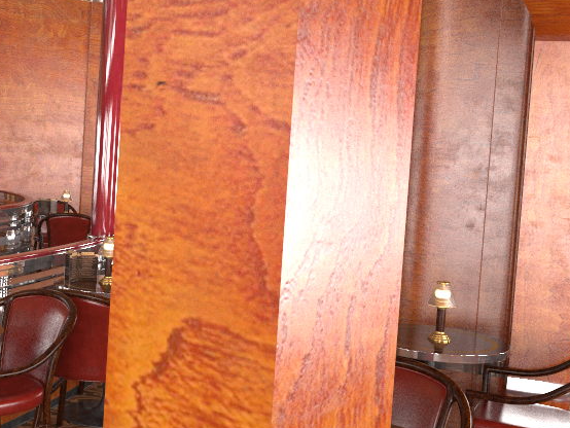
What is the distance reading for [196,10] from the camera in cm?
112

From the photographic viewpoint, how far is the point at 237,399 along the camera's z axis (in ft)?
3.61

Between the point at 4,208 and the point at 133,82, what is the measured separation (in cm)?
704

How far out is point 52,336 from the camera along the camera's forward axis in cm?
382

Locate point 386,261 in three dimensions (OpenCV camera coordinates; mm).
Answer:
(141, 67, 1307)

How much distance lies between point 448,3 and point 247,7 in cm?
370

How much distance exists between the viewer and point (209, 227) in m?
1.12

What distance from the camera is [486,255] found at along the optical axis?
4607 mm

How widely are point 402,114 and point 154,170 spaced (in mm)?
373

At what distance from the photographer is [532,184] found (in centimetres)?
422

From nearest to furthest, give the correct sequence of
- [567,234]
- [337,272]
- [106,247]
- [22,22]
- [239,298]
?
1. [239,298]
2. [337,272]
3. [567,234]
4. [106,247]
5. [22,22]

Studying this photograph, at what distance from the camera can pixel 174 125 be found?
3.75 ft

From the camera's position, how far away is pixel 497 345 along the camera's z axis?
158 inches

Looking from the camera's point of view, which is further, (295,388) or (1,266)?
(1,266)

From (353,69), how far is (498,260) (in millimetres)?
3577

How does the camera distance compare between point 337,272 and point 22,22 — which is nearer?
point 337,272

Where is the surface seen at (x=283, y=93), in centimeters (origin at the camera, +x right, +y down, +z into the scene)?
(0, -14, 106)

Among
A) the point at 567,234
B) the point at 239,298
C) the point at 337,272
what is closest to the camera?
the point at 239,298

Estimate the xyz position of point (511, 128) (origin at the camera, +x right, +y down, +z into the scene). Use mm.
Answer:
(1095, -419, 4550)

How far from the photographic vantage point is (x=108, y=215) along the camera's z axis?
6045 millimetres

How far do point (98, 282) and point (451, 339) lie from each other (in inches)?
76.4

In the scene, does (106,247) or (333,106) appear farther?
(106,247)

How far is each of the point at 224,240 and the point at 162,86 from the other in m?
0.22
